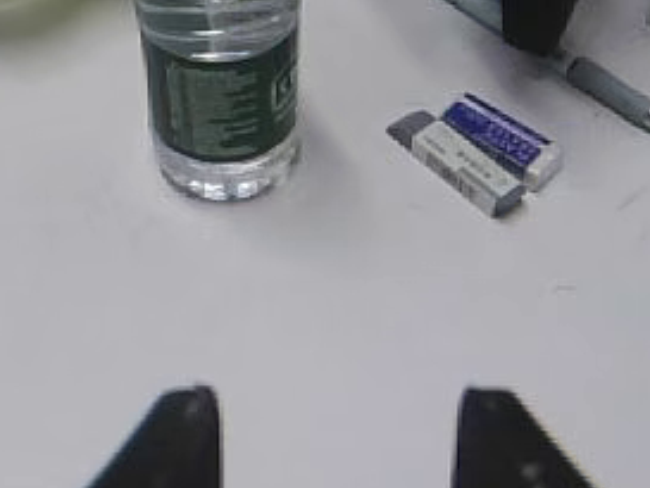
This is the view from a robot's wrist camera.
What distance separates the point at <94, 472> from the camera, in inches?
I'd estimate 15.3 in.
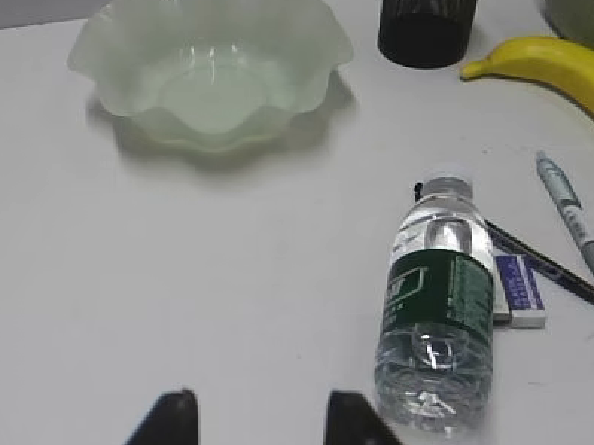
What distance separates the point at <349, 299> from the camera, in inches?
I'd estimate 18.0 in.
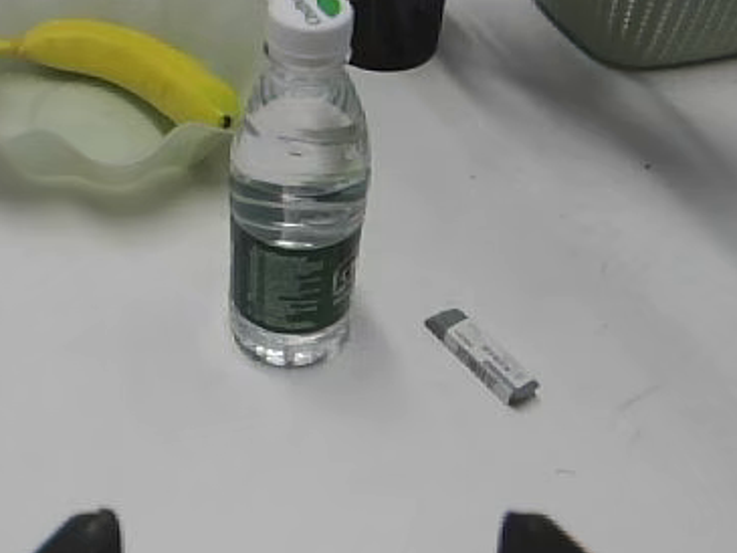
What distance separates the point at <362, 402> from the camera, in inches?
I'd estimate 17.9 in.
